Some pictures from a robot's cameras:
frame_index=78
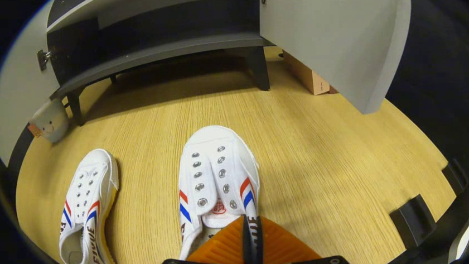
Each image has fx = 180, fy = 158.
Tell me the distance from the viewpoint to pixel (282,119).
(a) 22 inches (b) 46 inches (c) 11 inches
(c) 11 inches
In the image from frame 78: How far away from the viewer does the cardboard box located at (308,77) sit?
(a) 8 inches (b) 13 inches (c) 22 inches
(b) 13 inches
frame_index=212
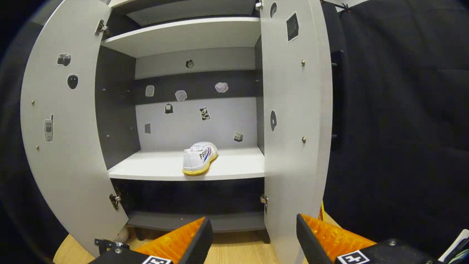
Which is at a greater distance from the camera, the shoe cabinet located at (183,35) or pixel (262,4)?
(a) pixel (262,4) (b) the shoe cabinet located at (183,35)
(b) the shoe cabinet located at (183,35)
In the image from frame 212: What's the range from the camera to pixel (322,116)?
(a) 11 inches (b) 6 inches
(b) 6 inches
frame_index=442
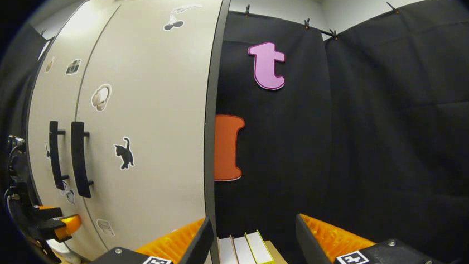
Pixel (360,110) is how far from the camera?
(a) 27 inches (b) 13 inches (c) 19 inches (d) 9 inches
(a) 27 inches
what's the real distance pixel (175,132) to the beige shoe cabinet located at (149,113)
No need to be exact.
2 inches.
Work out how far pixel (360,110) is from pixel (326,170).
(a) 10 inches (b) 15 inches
(b) 15 inches
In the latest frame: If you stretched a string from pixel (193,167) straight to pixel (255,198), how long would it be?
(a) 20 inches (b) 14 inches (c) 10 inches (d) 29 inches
(a) 20 inches
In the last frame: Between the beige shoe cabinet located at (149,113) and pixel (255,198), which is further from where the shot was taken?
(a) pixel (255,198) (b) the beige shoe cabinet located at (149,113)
(a) pixel (255,198)
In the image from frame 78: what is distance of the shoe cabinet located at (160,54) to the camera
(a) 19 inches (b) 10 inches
(b) 10 inches
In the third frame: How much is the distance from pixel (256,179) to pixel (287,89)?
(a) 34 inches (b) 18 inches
(b) 18 inches
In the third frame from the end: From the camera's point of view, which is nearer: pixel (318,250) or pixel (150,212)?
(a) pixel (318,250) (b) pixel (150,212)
(a) pixel (318,250)
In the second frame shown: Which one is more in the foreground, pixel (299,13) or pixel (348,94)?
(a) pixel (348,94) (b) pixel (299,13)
(b) pixel (299,13)
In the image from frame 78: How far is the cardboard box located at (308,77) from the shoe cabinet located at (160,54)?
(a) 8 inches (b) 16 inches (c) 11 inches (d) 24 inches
(c) 11 inches
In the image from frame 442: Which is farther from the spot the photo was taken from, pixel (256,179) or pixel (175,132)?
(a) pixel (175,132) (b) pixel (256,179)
(b) pixel (256,179)
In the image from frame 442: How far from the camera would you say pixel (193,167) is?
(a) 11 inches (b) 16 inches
(a) 11 inches
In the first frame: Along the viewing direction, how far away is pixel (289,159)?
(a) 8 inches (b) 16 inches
(a) 8 inches
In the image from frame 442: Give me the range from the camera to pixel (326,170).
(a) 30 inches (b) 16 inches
(a) 30 inches
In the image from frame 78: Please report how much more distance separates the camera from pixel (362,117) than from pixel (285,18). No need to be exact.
4 inches.
